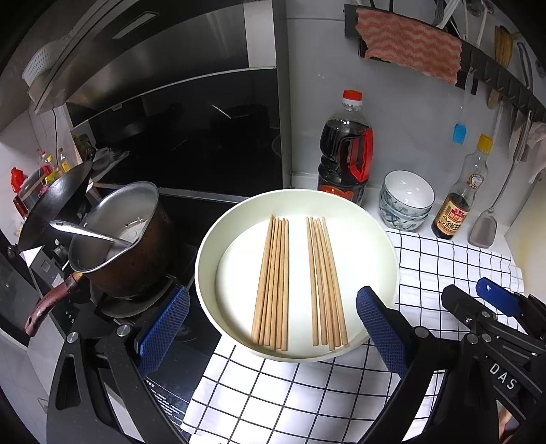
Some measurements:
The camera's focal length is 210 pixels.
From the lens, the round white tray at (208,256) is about 31 centimetres away.
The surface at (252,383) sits 23 centimetres from the camera.
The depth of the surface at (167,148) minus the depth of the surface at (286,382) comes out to 23 centimetres.
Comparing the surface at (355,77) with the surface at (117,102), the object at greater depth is the surface at (117,102).
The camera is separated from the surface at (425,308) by 27 centimetres.
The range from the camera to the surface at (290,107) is 39 centimetres.
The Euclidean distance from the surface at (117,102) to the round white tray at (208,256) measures 50 centimetres.
